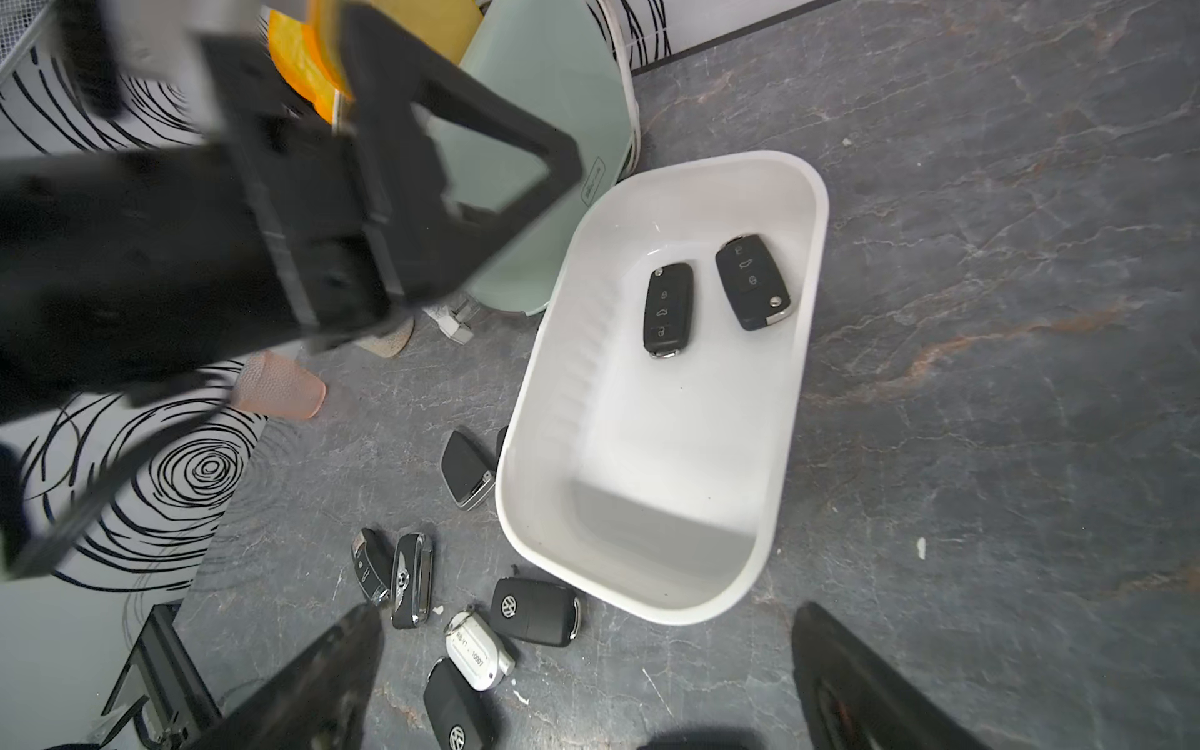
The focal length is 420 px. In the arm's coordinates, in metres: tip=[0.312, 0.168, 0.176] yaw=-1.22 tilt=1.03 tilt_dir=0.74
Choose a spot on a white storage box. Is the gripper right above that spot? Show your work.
White storage box: pixel (639, 485)
Spot straight below the gripper: (726, 604)
Error right in the picture ≈ -0.063 m
Error up in the picture ≈ 0.064 m
Picture right, in the arm's axes = (cos(yaw), sin(yaw)) = (cos(-1.22), sin(-1.22)) = (0.344, -0.939)
Picture up, in the arm's axes = (-sin(yaw), cos(yaw)) = (0.939, 0.344)
Move = error right * picture right + error up * picture up = -0.063 * (0.344, -0.939) + 0.064 * (0.939, 0.344) = (0.038, 0.081) m
Target = tip + move = (0.312, 0.168) + (0.038, 0.081) = (0.350, 0.249) m
Distance to move = sqrt(0.038^2 + 0.081^2) = 0.089 m
Lined up (within 0.02 m)? 0.089 >= 0.02, so no
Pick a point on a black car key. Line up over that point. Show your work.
Black car key: pixel (756, 290)
Spot straight below the gripper: (726, 604)
Error right in the picture ≈ 0.031 m
Error up in the picture ≈ 0.166 m
Picture right, in the arm's axes = (cos(yaw), sin(yaw)) = (cos(-1.22), sin(-1.22)) = (0.344, -0.939)
Picture up, in the arm's axes = (-sin(yaw), cos(yaw)) = (0.939, 0.344)
Move = error right * picture right + error up * picture up = 0.031 * (0.344, -0.939) + 0.166 * (0.939, 0.344) = (0.167, 0.028) m
Target = tip + move = (0.312, 0.168) + (0.167, 0.028) = (0.479, 0.196) m
Distance to move = sqrt(0.167^2 + 0.028^2) = 0.169 m
Lined up already (within 0.02 m)? 0.169 >= 0.02, so no
